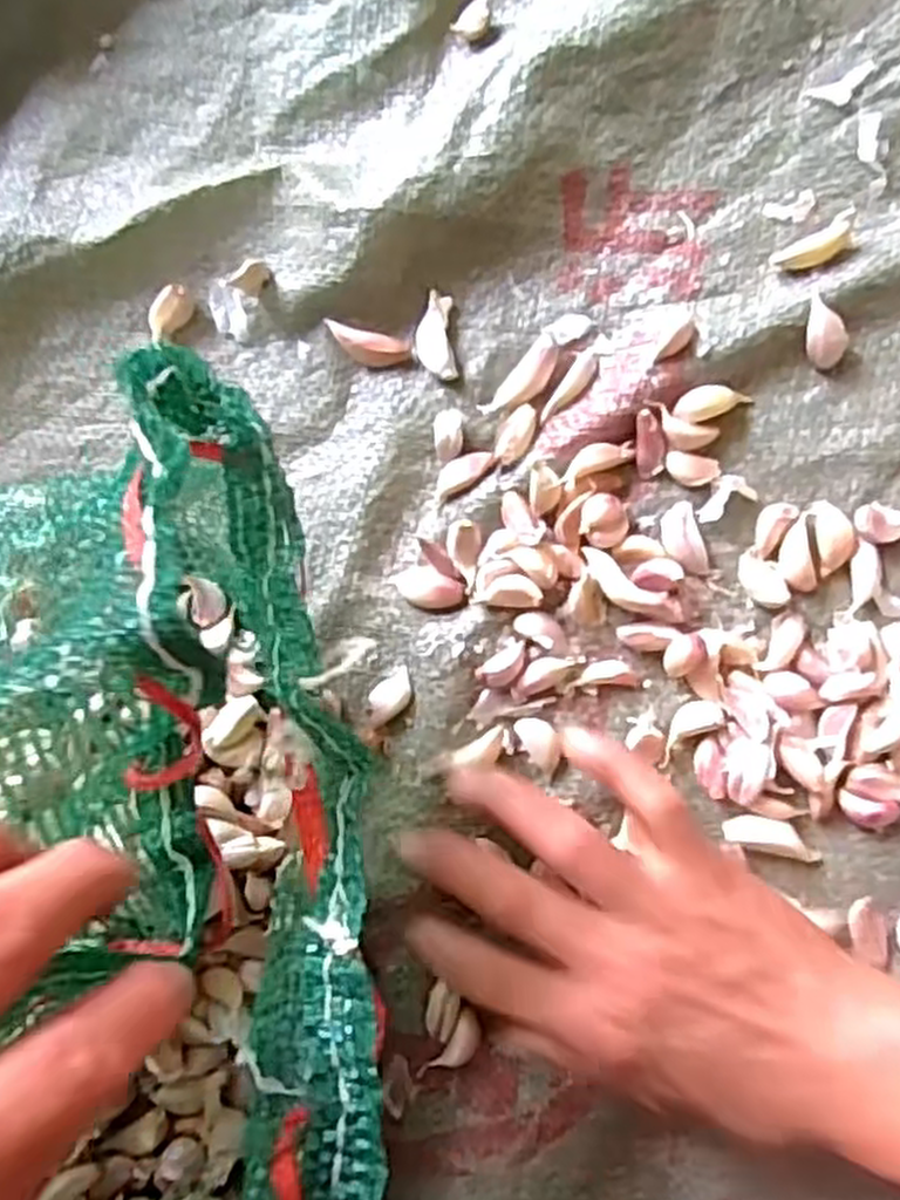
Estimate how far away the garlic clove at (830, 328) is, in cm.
33.5
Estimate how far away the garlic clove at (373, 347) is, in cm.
36.4
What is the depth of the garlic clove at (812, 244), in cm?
33.7
